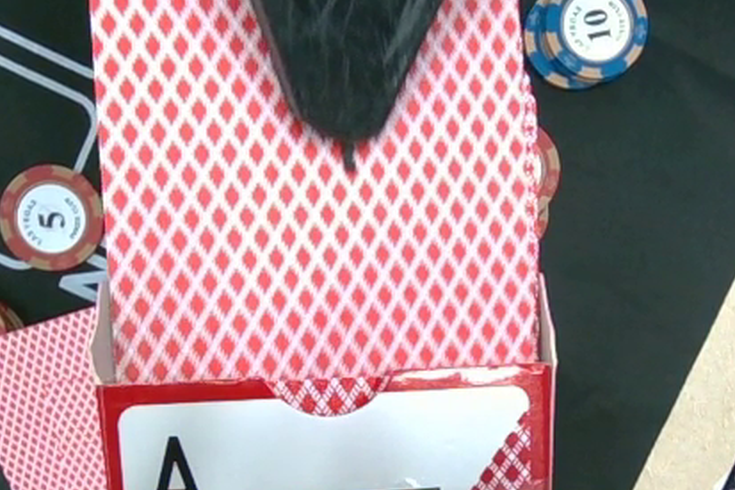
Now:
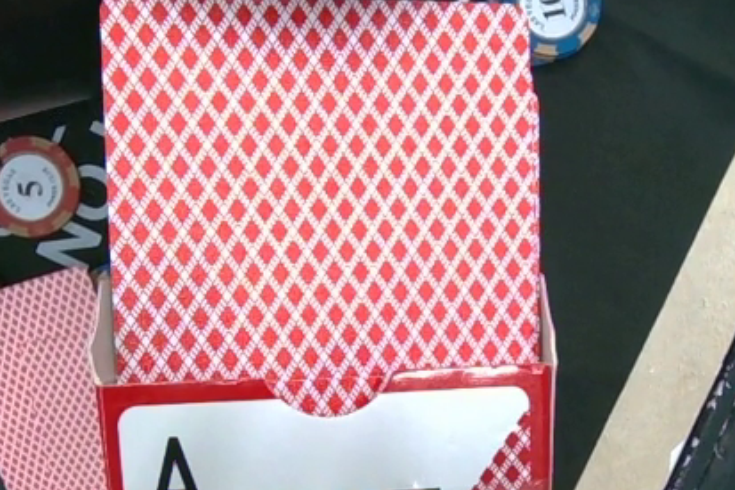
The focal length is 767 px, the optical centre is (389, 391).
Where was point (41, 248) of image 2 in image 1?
[64, 282]
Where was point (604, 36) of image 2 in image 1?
[650, 58]
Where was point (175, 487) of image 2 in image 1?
moved
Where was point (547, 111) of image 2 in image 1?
[590, 136]
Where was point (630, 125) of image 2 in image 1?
[676, 150]
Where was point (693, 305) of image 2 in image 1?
out of view
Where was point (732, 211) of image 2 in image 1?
out of view
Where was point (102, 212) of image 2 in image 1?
hidden
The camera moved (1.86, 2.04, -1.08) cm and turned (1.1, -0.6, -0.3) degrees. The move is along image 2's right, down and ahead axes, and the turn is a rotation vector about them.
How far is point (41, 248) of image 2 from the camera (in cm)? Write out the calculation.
Same point in image 1: (64, 282)
Lens distortion: small
Corrected for the turn = (64, 282) rotated by (-1.1, 0.6, 0.3) degrees = (75, 296)
Shift in y = 296 - 248 = 48 px
Pixels from centre = 296 - 391 = -95 px
Depth = (focal length * move down - pixels from centre * move ahead) / shift = (767 * 2.04 - (-95) * (-1.08)) / 48 = (1564.68 - 102.6) / 48 = 1462.08 / 48 = 30.5 cm
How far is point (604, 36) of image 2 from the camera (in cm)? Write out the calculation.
Same point in image 1: (650, 58)
Lens distortion: small
Corrected for the turn = (650, 58) rotated by (-1.1, 0.6, 0.3) degrees = (659, 76)
Shift in x = 659 - 604 = 55 px
Pixels from centre = 659 - 389 = 270 px
Depth = (focal length * move right - pixels from centre * move ahead) / shift = (767 * 1.86 - 270 * (-1.08)) / 55 = (1426.62 - (-291.6)) / 55 = 1718.22 / 55 = 31.2 cm
